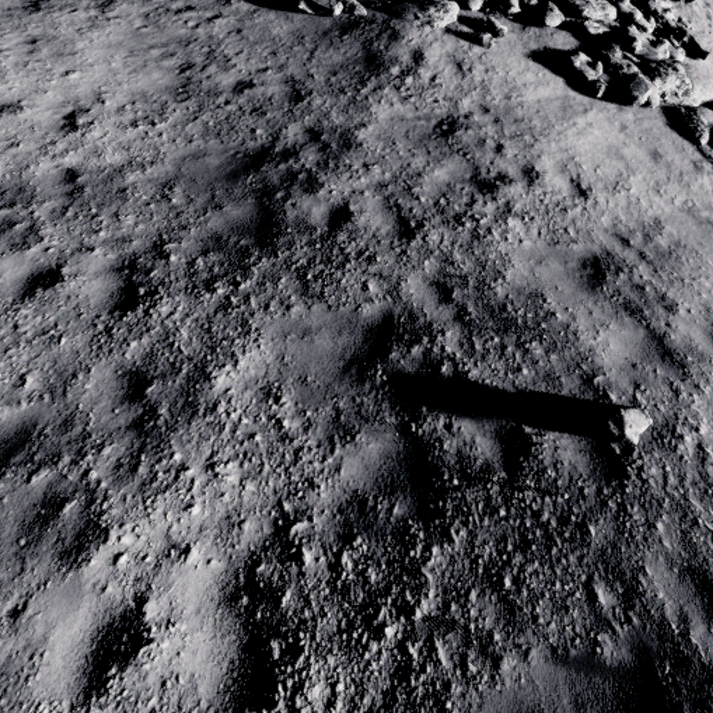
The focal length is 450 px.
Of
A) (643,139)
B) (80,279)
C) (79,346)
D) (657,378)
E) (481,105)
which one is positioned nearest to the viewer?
(79,346)

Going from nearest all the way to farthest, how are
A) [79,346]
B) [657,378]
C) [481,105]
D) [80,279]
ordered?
[79,346]
[80,279]
[657,378]
[481,105]

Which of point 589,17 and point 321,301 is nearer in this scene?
point 321,301

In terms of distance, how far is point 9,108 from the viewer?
270 inches

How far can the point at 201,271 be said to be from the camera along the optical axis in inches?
227

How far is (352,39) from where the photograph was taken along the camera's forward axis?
10251mm

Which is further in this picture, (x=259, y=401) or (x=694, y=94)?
(x=694, y=94)

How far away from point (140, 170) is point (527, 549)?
738 cm

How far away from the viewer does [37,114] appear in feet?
22.8

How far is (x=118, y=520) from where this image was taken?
362 cm

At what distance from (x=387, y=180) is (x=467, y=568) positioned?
6067 millimetres

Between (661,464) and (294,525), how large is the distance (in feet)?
13.5

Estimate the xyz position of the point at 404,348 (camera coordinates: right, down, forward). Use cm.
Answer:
(57, -11, 564)

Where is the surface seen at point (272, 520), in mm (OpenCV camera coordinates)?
(-770, 1471, 4012)

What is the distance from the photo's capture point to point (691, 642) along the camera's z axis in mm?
4218

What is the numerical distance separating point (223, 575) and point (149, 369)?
227 centimetres

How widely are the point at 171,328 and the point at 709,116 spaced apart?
14.2 m

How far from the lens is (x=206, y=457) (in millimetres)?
4178

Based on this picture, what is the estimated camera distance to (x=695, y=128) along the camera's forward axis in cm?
1151

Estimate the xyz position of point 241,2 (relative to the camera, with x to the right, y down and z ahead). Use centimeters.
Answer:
(-282, -864, 1055)

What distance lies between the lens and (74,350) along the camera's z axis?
462 cm

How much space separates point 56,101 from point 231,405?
679cm

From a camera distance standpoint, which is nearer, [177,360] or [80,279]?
[177,360]
